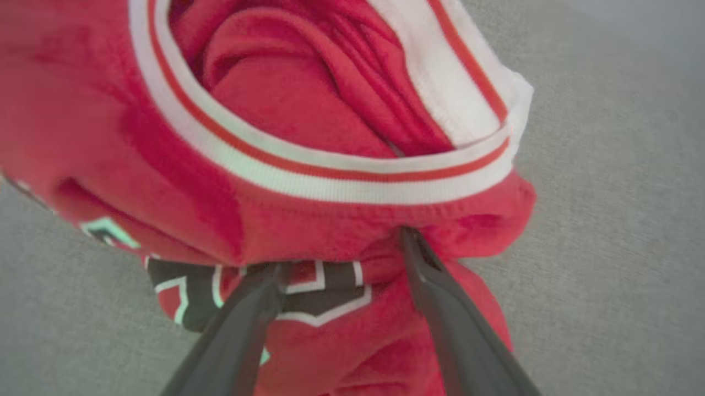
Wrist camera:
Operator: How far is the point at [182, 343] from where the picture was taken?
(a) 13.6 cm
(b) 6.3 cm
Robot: (a) 13.6 cm
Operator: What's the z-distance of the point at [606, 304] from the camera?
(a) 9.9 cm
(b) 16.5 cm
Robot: (b) 16.5 cm
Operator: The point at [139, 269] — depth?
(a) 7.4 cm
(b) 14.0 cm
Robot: (b) 14.0 cm
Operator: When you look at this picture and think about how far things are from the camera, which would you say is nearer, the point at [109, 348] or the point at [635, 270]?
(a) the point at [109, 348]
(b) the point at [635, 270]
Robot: (a) the point at [109, 348]
